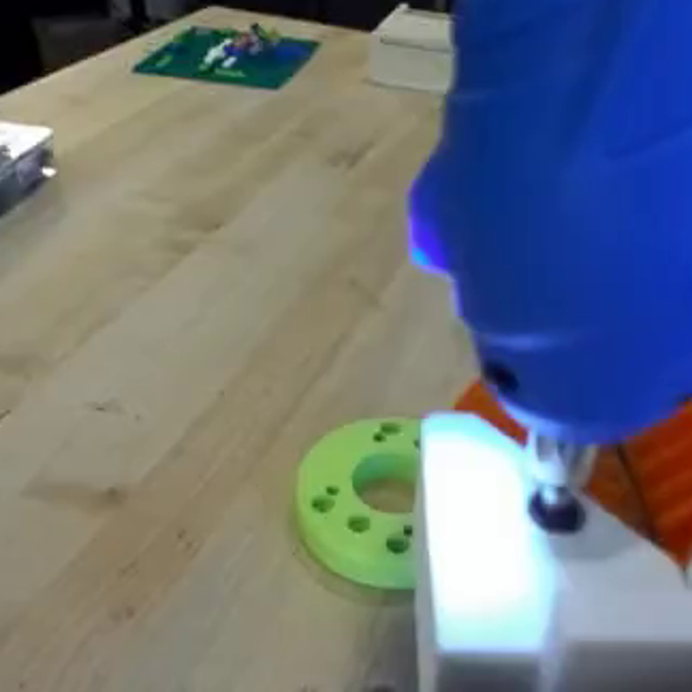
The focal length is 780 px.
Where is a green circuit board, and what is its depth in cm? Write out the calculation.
Location: (227, 56)
Edge pixels: (163, 44), (305, 62)
Span in pixels = √((305 - 163)² + (62 - 44)²) = 143 px
Actual span ≈ 16.1 cm
Distance from the camera = focal length · actual span / span in pixels = 780 · 16.1 / 143 = 87.8 cm
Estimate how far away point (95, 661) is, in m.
0.298
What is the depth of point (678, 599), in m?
0.070
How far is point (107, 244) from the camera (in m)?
0.528
